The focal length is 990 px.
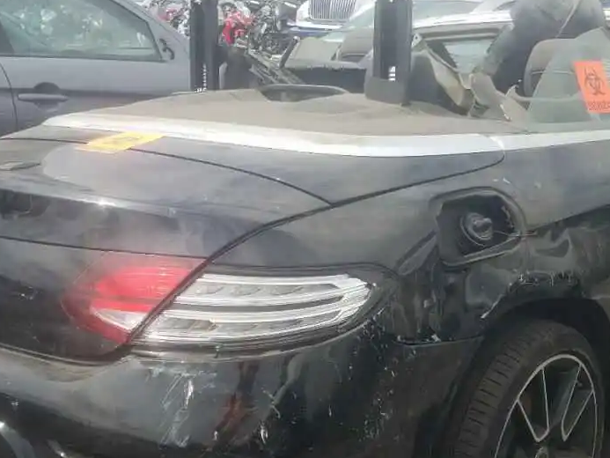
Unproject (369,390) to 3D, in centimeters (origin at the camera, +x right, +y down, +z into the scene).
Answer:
(13, 32, 195)

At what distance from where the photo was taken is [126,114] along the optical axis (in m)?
2.85

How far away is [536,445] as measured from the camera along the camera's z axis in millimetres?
2451

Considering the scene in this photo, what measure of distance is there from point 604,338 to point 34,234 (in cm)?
157

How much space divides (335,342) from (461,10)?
338 inches

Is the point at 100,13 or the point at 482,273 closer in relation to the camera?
the point at 482,273

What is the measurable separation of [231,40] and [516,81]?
1594cm

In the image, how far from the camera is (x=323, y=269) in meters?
1.97

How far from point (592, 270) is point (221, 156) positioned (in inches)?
39.8

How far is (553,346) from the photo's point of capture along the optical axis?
94.1 inches

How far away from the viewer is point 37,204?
2.17 m

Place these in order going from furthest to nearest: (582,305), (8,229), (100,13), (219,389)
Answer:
(100,13)
(582,305)
(8,229)
(219,389)

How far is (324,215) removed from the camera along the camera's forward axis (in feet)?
6.73

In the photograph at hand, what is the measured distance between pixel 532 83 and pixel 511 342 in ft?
3.77

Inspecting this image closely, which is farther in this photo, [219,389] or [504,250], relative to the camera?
[504,250]

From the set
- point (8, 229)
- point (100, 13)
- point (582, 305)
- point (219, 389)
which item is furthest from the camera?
point (100, 13)

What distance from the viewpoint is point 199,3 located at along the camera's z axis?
154 inches

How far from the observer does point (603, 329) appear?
2.70 meters

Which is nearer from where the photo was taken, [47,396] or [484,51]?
[47,396]

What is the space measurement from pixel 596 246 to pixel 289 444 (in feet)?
3.72

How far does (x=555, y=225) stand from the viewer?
2.45 meters

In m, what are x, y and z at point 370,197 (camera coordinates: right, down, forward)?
(0.14, -0.07, 2.14)

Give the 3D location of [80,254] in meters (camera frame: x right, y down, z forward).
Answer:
(-0.46, 0.05, 2.04)
